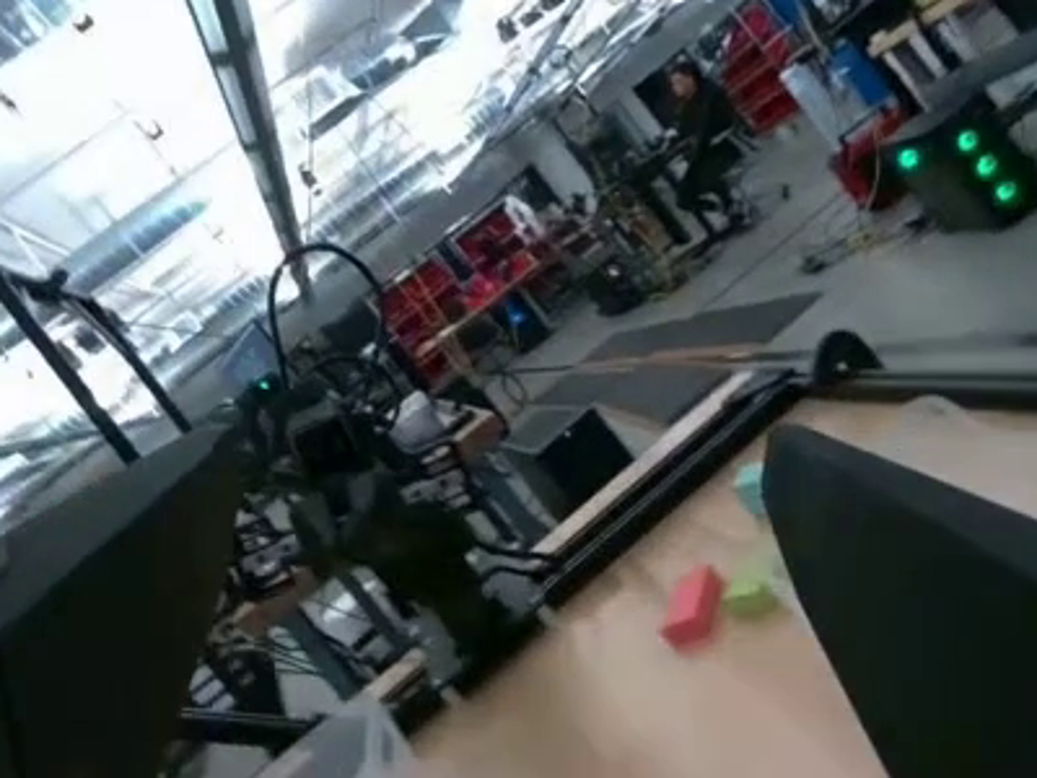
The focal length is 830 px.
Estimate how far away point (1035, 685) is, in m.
0.06
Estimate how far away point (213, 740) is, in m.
0.71
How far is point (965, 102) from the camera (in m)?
3.25
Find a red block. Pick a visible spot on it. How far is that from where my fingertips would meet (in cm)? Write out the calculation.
Where the fingertips would meet: pixel (518, 449), depth ~ 10.9 cm
Red block: pixel (690, 613), depth ~ 54.0 cm
Ahead = object depth - fingertip depth = 54.0 - 10.9 = 43.1 cm
Right of the fingertips ~ 15.5 cm
Down from the fingertips ~ 18.2 cm
Total distance = sqrt(ahead**2 + right**2 + down**2) = sqrt(43.1**2 + 15.5**2 + 18.2**2) = 49.3 cm
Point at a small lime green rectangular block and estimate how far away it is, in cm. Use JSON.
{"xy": [747, 597], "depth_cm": 51.7}
